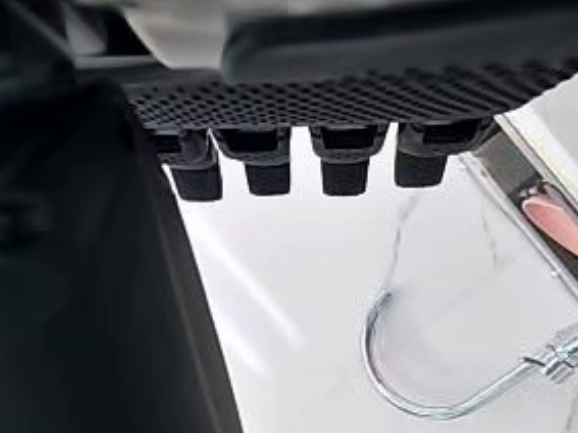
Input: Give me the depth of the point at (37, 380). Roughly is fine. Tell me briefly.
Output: That's 50 millimeters.
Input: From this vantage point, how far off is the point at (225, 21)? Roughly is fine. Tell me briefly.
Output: It's about 63 millimeters away.
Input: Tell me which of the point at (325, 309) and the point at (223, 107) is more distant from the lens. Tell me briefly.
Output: The point at (325, 309), it's more distant.
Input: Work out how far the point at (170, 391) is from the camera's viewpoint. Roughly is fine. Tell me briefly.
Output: Close to 60 millimeters.
